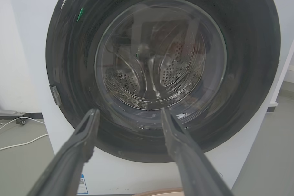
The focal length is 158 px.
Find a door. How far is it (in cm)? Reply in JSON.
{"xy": [238, 56], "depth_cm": 33.6}
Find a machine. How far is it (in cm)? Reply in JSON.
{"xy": [31, 56], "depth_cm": 35.0}
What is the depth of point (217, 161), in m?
0.508
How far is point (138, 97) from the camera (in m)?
0.454
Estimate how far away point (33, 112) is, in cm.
109.4
